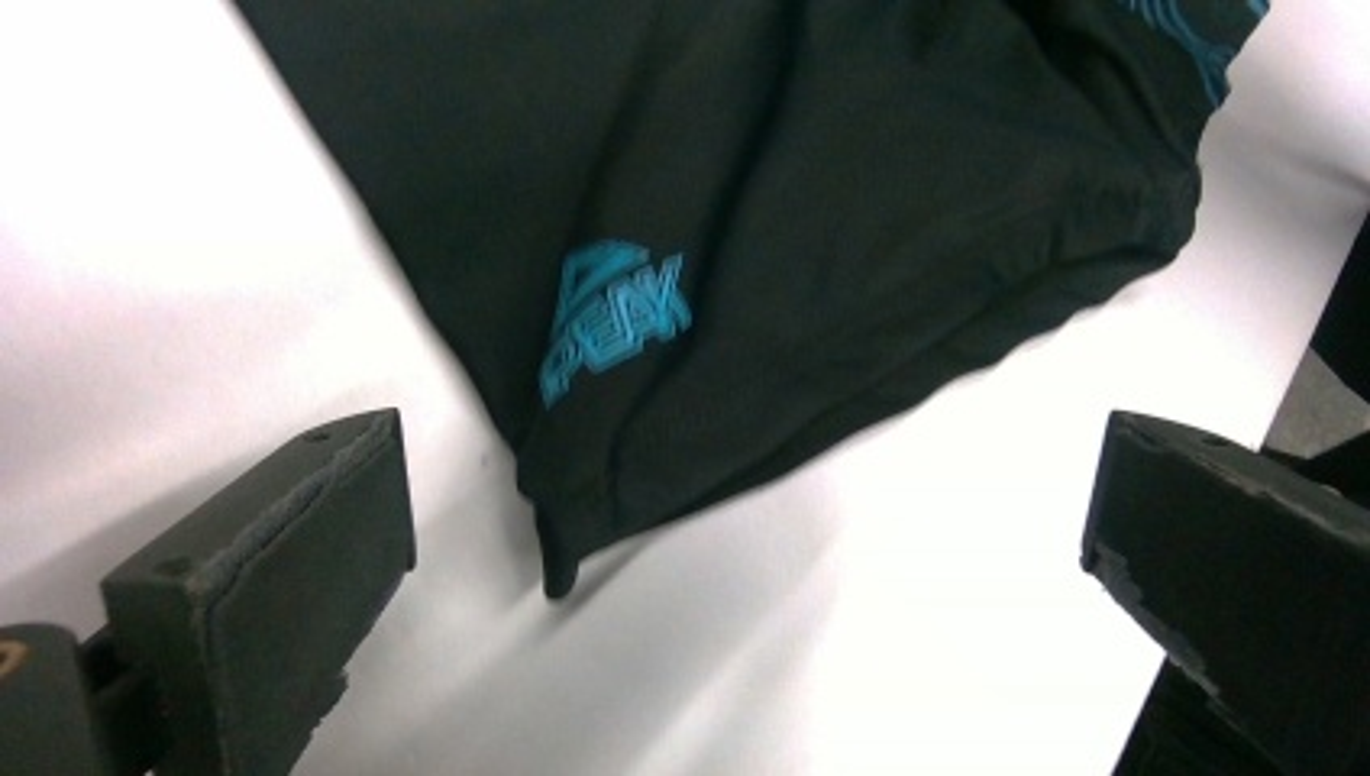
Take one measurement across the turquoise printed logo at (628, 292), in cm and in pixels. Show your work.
Actual span ≈ 3.0 cm
Opposite edges: (550, 336), (683, 262)
Span in the image = √((683 - 550)² + (336 - 262)²) = 152 px
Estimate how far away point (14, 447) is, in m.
0.096
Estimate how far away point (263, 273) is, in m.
0.118
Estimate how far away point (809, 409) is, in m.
0.145
